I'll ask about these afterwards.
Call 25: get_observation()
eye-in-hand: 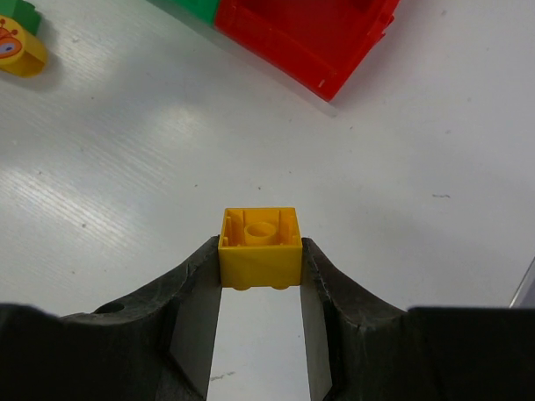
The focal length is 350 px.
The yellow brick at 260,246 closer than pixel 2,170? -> Yes.
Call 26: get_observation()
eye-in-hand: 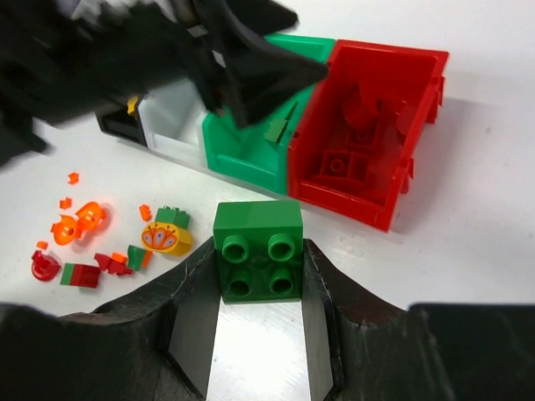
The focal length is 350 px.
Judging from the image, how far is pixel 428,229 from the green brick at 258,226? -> Around 29.3cm.
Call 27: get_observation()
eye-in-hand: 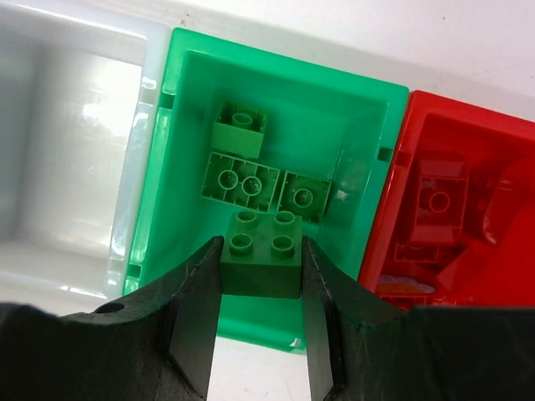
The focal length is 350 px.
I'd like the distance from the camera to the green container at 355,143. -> Around 21.2cm.
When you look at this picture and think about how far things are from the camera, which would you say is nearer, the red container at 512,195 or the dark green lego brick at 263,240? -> The dark green lego brick.
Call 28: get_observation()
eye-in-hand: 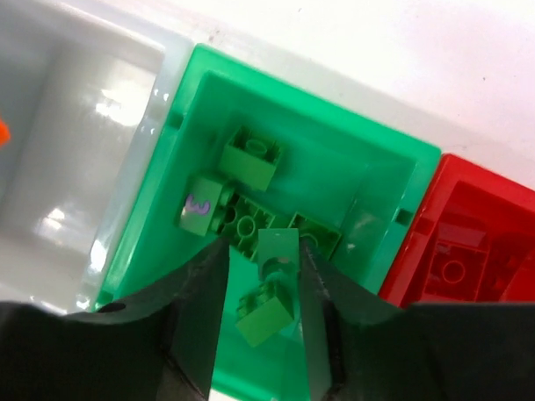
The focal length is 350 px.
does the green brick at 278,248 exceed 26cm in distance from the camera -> No.
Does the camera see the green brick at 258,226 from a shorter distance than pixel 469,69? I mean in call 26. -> Yes.
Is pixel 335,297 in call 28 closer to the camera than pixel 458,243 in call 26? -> Yes.
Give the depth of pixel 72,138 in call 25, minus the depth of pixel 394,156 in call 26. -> -7.5cm.
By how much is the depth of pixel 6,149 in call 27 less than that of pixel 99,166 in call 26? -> 36.7cm.
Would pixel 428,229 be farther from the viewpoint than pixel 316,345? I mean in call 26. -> Yes.
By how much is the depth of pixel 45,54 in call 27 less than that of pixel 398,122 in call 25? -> 10.0cm.
